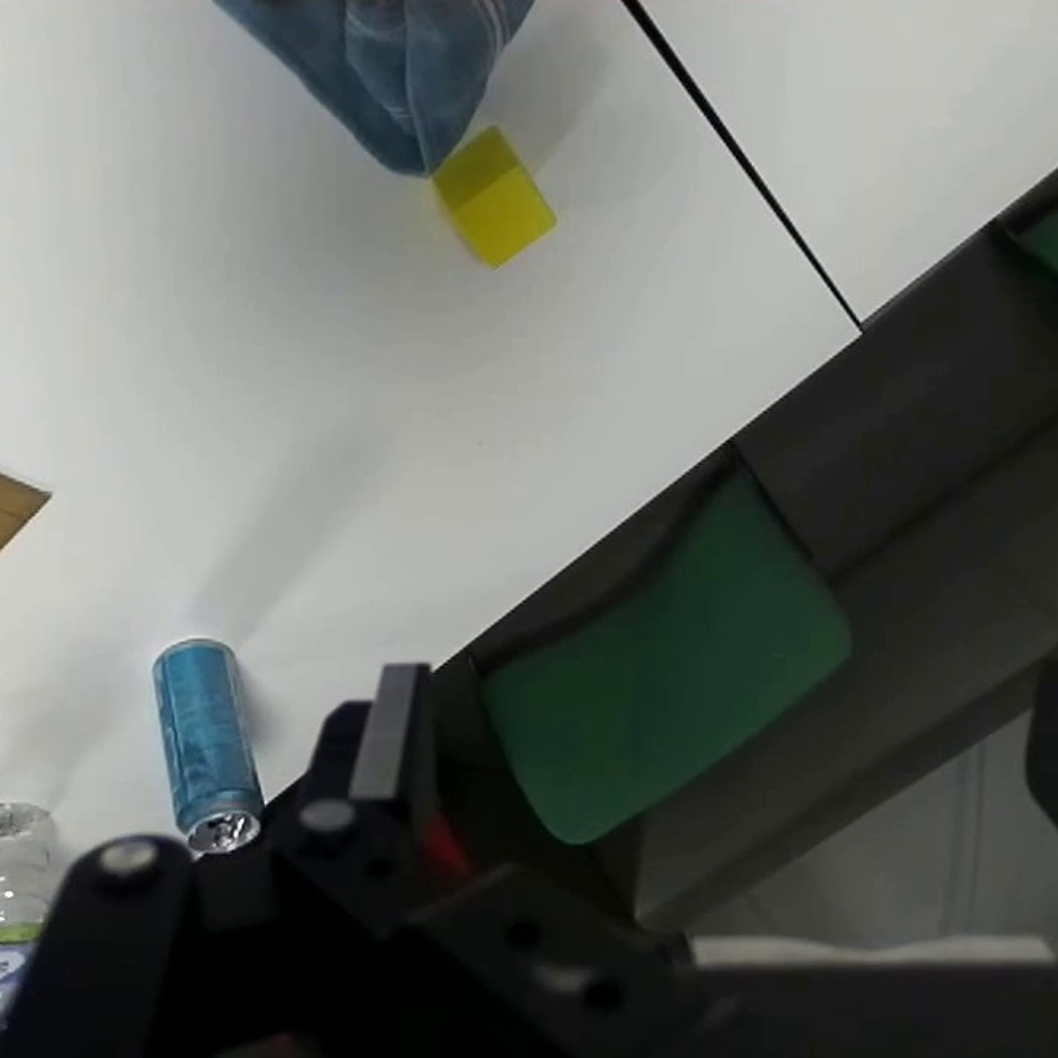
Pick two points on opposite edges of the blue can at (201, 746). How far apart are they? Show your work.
Real size ≈ 6.1 cm
Endpoints: (166, 753), (246, 739)
Size in the image = √((246 - 166)² + (753 - 739)²) = 81 px
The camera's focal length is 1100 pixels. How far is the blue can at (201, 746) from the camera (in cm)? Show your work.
Depth = focal length × real size / size in the image = 1100 × 6.1 / 81 = 82.8 cm
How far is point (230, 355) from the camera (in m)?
0.71
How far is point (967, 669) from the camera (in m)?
1.73
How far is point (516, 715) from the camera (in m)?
1.45
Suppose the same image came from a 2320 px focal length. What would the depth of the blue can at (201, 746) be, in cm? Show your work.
Depth = focal length × real size / size in the image = 2320 × 6.1 / 81 = 174.7 cm
